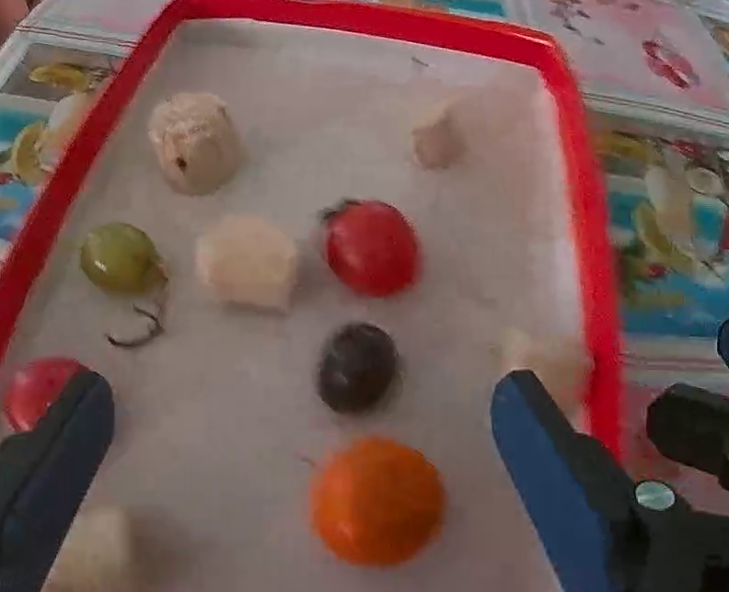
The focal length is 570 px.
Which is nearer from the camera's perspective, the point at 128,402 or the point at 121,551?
the point at 121,551

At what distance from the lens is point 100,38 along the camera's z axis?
0.261m

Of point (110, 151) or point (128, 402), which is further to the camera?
point (110, 151)

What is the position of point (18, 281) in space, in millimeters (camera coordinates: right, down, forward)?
(-119, -2, 171)

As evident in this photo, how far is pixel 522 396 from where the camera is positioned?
0.354 ft

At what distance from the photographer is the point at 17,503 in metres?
0.069

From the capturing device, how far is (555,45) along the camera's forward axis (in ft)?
0.776

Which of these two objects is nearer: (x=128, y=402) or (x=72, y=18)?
(x=128, y=402)

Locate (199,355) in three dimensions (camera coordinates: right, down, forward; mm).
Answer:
(-54, 20, 181)

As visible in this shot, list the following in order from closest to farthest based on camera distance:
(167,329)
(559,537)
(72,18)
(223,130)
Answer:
1. (559,537)
2. (167,329)
3. (223,130)
4. (72,18)

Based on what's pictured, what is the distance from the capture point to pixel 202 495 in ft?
0.521

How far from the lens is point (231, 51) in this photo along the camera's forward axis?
0.258 metres

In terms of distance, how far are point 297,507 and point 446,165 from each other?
0.481ft

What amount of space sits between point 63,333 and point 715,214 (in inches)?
11.15

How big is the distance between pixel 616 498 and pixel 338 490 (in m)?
0.076

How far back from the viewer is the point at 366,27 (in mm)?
251

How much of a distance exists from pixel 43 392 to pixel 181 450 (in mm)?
46

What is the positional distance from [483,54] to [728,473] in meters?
0.224

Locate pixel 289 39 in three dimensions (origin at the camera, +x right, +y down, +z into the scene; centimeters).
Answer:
(-3.6, -12.6, 25.7)

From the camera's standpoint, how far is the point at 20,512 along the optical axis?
0.068 metres

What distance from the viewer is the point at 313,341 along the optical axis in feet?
0.615

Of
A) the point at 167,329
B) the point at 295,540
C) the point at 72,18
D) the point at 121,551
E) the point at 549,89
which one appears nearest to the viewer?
the point at 121,551

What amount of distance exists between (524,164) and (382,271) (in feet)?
0.310
